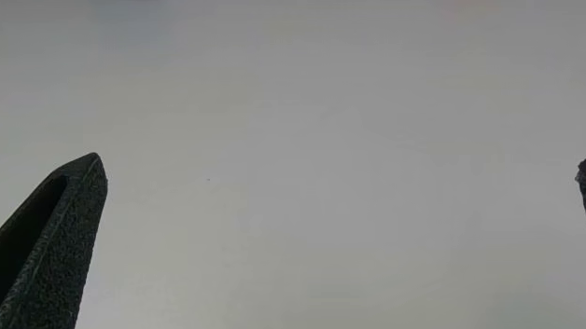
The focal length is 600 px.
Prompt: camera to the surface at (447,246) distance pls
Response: 0.273 m, roughly.

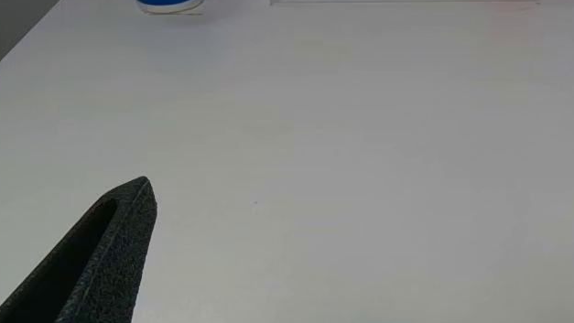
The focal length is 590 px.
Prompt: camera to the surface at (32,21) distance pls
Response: 0.837 m, roughly.

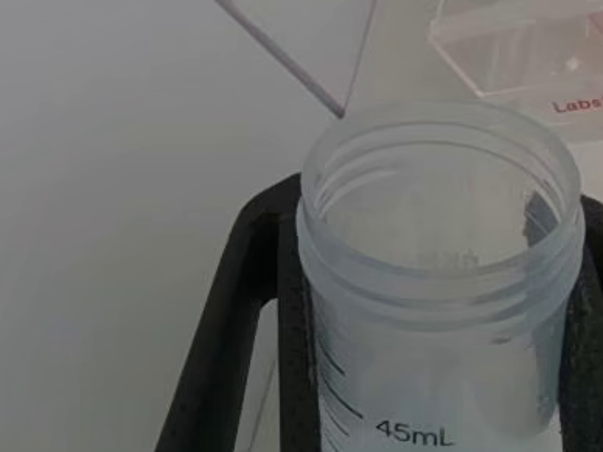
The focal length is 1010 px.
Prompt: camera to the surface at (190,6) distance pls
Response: 0.406 m, roughly.

